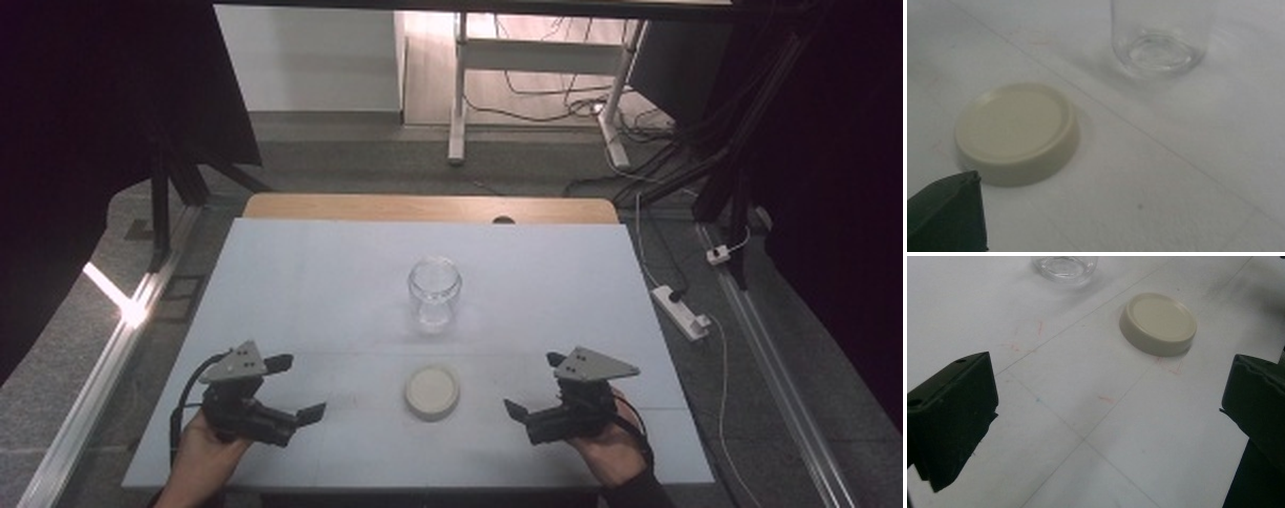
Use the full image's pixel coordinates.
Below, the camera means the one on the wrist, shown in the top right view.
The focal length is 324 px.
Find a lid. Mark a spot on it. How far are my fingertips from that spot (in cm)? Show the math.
Where the fingertips would meet: at (1139, 181), depth ≈ 11.2 cm
Lid: at (1017, 134), depth ≈ 21.1 cm
Ahead = object depth - fingertip depth = 21.1 - 11.2 = 9.9 cm
Right of the fingertips ≈ -7.2 cm
Down from the fingertips ≈ -2.5 cm
Distance = √(ahead² + right² + down²) = √(9.9² + (-7.2)² + (-2.5)²) = 12.5 cm
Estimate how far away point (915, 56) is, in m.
0.307
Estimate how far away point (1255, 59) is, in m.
0.285
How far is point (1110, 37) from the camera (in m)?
0.319
